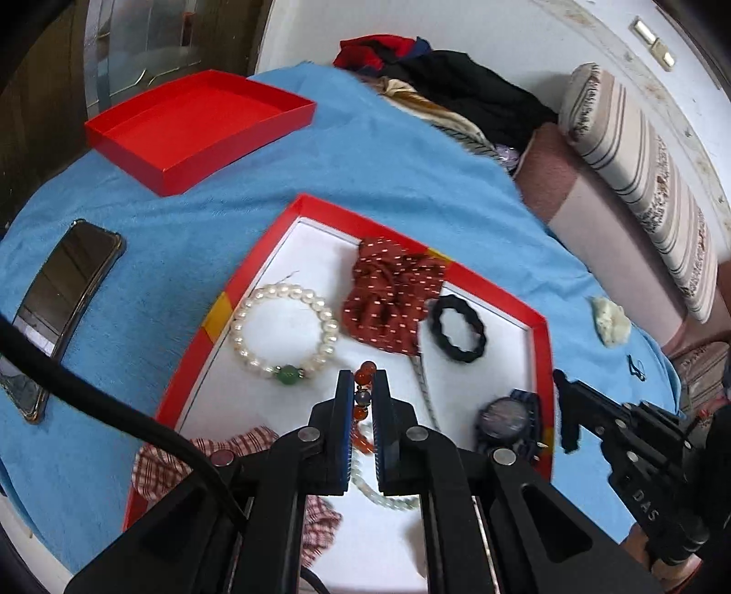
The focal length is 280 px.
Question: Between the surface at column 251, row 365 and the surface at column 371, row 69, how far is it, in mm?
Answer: It's about 650 millimetres.

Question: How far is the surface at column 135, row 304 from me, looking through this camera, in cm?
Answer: The depth is 14.4 centimetres.

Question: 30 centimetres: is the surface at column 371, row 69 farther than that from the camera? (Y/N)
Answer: Y

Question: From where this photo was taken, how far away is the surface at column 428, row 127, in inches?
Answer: Close to 15.8 inches.

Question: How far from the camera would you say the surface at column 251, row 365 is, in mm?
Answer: About 152 millimetres.

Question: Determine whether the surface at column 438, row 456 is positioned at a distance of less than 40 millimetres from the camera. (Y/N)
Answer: N

